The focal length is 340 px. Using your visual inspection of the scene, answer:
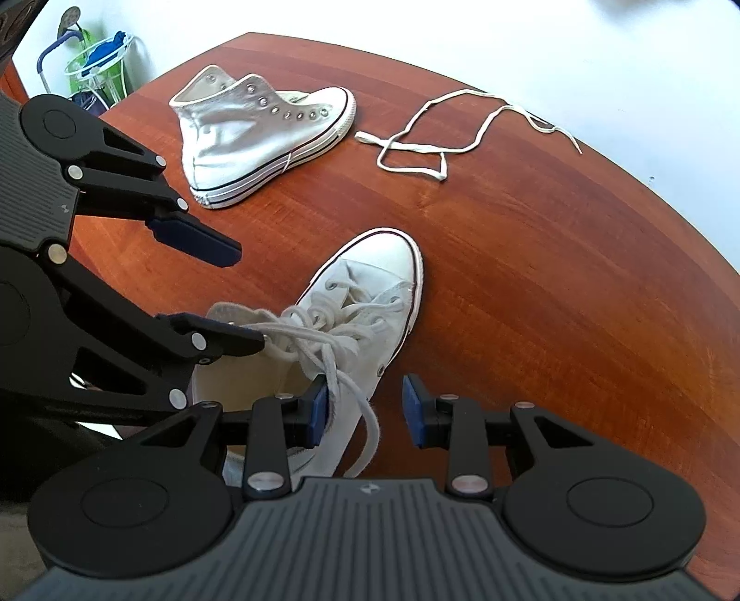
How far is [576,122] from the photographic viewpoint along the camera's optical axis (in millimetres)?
441

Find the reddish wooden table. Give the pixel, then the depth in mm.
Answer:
(555, 278), 323 mm

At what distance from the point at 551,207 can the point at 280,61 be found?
21.76 inches

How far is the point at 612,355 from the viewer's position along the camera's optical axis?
0.28m

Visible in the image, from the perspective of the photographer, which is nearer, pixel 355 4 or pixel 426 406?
pixel 426 406

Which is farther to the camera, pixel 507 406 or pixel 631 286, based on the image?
pixel 631 286

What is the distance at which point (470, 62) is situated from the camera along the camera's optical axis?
0.48m

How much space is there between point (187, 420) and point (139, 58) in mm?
1728

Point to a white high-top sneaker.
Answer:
(384, 273)

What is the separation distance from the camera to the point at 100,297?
83mm

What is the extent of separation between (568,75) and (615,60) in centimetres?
9.0

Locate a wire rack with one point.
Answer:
[102,60]

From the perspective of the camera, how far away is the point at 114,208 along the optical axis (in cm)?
11.4

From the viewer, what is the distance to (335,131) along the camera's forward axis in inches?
15.20

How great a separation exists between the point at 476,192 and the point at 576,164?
0.21 m

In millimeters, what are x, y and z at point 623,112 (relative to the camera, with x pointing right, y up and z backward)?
(402, 294, -368)

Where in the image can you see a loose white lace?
(425, 148)

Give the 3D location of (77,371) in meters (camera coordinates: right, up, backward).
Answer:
(-0.079, -0.020, -0.068)

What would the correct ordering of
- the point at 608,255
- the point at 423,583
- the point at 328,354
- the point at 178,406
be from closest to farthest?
the point at 423,583 < the point at 178,406 < the point at 328,354 < the point at 608,255

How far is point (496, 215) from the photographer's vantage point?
35.7cm

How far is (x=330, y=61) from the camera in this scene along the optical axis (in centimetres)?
53.7
